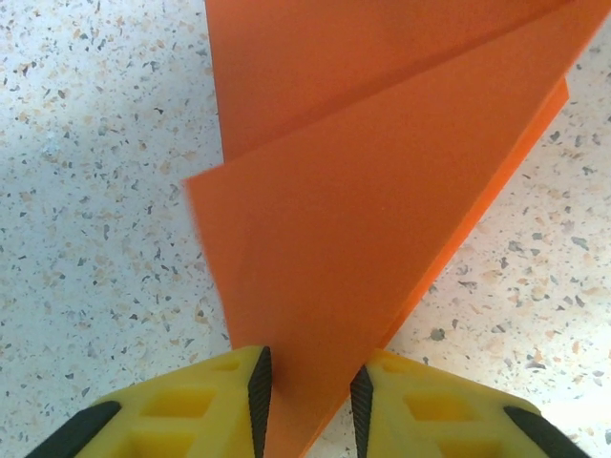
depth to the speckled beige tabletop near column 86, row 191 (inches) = 4.9
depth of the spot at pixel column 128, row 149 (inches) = 4.8
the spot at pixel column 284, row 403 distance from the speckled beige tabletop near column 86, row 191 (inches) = 3.7
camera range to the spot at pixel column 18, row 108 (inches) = 5.2
